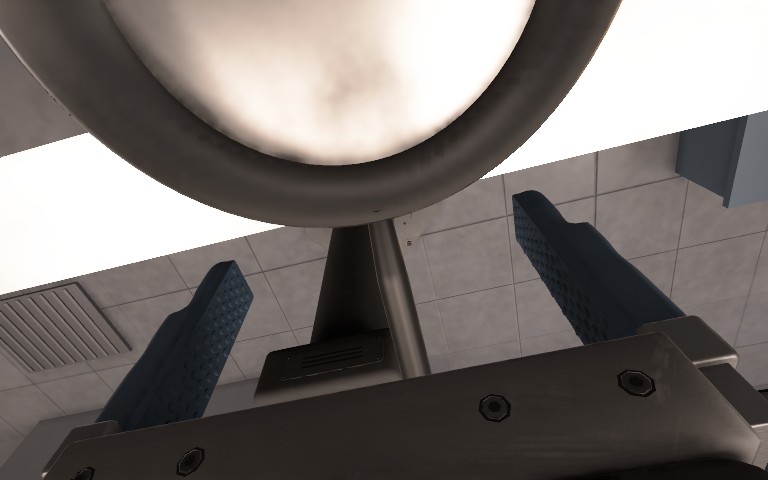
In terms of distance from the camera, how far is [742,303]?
155.0 cm

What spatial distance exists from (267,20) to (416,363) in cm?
22.5

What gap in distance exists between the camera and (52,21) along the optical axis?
187 millimetres

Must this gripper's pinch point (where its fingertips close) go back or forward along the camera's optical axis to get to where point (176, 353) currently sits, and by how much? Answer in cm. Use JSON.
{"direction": "back", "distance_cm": 4.3}

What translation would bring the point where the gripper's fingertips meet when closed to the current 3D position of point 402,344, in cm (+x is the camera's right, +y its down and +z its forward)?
(1.5, 6.2, 8.7)

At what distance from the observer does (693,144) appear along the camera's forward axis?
1152 mm

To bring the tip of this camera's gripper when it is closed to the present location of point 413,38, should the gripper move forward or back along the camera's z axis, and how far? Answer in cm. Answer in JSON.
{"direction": "forward", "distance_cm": 7.4}

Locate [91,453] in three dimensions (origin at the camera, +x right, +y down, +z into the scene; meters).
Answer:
(-0.054, 0.039, 0.071)

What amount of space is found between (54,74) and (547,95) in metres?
0.238

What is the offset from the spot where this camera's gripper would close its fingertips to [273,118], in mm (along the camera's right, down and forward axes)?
(-68, -82, 96)

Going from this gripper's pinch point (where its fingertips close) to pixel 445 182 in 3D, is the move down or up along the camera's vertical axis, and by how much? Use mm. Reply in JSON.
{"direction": "up", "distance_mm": 36}

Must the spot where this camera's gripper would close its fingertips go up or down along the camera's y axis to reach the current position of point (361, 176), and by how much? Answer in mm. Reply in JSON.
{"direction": "up", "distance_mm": 45}

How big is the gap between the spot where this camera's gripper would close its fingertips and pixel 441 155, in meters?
0.106

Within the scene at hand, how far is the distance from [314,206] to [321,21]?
10.7 centimetres

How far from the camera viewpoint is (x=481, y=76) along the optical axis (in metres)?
0.240

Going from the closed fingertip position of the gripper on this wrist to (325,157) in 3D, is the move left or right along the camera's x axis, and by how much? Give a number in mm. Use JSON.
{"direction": "left", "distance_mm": 36}

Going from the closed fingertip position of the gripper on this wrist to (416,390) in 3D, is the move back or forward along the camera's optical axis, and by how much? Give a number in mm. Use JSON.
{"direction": "back", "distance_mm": 90}

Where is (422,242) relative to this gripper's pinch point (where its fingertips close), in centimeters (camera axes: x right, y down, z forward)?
(14.1, 0.5, 122.1)

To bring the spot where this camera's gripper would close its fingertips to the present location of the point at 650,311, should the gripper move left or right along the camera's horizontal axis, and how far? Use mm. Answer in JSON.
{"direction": "right", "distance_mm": 61}

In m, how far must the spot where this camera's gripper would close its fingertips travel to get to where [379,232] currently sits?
0.067
